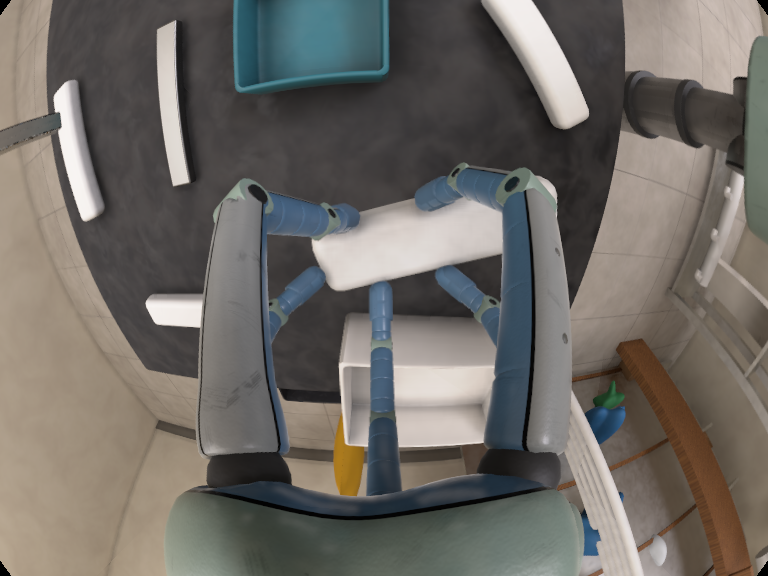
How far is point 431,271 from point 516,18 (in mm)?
295

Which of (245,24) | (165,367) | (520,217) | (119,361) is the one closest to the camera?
(520,217)

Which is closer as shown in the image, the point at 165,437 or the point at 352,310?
the point at 352,310

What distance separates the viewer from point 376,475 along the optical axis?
0.329 ft

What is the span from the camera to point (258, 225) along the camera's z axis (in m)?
0.07

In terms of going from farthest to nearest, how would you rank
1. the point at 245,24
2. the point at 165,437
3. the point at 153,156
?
1. the point at 165,437
2. the point at 153,156
3. the point at 245,24

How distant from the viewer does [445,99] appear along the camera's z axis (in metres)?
0.23

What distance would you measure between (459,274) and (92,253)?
57.3cm

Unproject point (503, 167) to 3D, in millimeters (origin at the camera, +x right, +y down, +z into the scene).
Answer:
(127, -128, 264)

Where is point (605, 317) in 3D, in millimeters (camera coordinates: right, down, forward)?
(1429, 190, 1437)

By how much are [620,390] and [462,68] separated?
2427 millimetres

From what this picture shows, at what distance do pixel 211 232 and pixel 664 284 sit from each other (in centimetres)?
239.4

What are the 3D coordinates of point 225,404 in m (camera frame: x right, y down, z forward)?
(-0.025, 0.018, 0.037)

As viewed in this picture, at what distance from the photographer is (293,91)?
219 millimetres

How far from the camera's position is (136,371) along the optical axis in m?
1.79

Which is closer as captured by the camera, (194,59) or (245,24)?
(245,24)

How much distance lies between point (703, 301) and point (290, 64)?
2.73 meters

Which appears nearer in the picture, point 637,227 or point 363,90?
point 363,90

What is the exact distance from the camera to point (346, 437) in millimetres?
400

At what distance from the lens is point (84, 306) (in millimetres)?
1376

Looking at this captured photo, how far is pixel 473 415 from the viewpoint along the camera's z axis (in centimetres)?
47.4

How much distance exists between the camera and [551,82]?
184 millimetres

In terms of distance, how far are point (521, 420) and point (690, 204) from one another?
216.2cm
